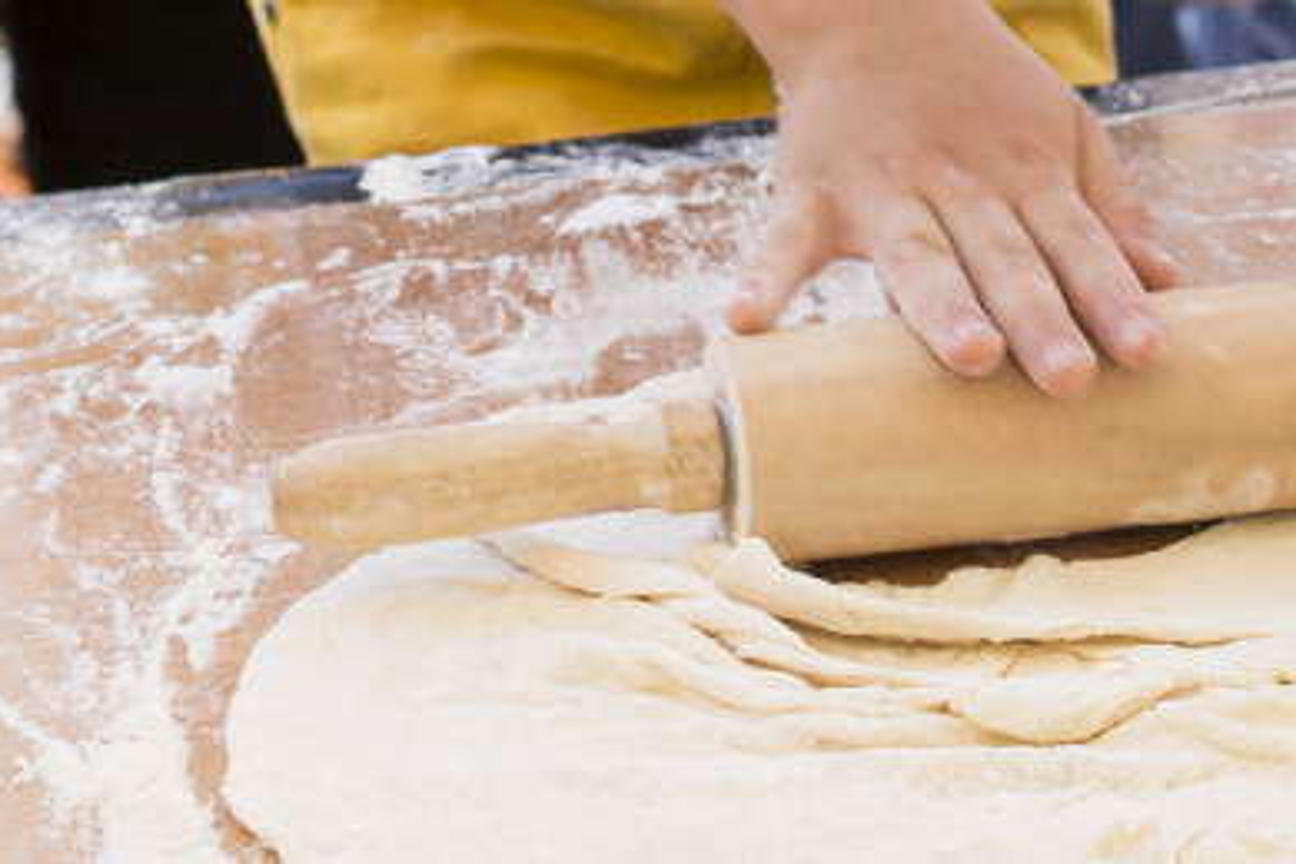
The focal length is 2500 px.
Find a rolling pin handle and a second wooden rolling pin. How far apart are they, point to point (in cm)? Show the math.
Rolling pin handle: at (500, 476), depth ≈ 53.4 cm
Second wooden rolling pin: at (1224, 413), depth ≈ 55.0 cm
Difference across the image ≈ 15.7 cm
Depth difference = 55.0 - 53.4 = 1.6 cm
Straight-line distance = sqrt(difference across the image^2 + depth difference^2) = sqrt(15.7^2 + 1.6^2) = 15.8 cm
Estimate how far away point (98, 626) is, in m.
0.541
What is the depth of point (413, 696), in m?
0.511
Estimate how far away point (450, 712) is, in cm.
50.6
